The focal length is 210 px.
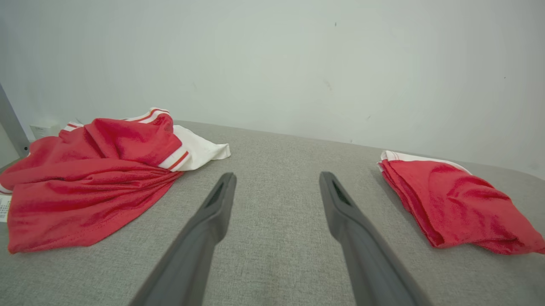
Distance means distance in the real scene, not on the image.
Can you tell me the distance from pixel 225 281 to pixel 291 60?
0.593 metres

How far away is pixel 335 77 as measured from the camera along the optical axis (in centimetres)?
64.3

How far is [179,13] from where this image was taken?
0.592 metres

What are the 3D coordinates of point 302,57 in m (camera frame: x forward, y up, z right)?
(0.622, 0.264, 0.093)

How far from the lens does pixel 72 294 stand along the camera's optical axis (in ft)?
0.513

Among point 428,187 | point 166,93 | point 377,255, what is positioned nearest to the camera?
point 377,255

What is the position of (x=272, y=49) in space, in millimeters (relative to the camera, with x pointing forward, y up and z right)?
(619, 284, 5)

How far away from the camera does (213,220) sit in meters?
0.074

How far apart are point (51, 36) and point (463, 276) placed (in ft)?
3.681

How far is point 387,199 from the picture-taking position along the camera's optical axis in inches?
11.15

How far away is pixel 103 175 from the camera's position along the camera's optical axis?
0.214m

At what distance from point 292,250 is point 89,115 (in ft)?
3.016

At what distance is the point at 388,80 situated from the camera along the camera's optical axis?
636 mm

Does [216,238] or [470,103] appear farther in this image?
[470,103]

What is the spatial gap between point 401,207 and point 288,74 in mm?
495

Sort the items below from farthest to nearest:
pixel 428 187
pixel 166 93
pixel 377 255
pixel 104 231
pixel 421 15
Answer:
pixel 166 93, pixel 421 15, pixel 428 187, pixel 104 231, pixel 377 255

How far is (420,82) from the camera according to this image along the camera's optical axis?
2.074 feet

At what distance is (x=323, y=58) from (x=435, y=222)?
1.724ft

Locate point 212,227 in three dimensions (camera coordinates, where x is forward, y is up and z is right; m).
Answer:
(0.074, -0.029, -0.020)

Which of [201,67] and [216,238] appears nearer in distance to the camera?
[216,238]

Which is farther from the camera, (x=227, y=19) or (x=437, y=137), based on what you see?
(x=437, y=137)

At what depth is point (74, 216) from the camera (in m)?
0.188

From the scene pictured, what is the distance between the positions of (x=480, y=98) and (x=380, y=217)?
2.306 ft
